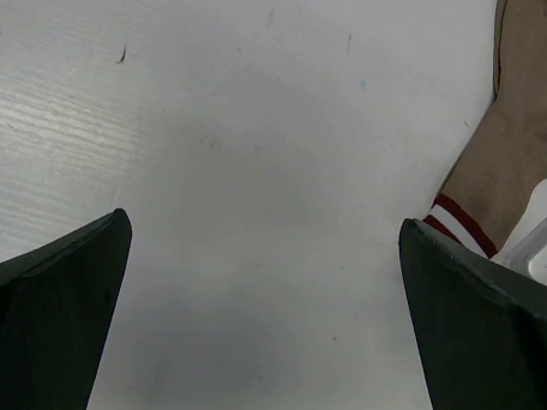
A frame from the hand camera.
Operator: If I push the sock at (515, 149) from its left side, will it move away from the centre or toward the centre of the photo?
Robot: Away from the centre.
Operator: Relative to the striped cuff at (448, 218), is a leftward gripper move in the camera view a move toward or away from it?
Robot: Away from.
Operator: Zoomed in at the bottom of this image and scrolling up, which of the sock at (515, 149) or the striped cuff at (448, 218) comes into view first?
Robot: The striped cuff.
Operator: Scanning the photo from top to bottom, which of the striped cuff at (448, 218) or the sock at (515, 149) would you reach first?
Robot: The sock.
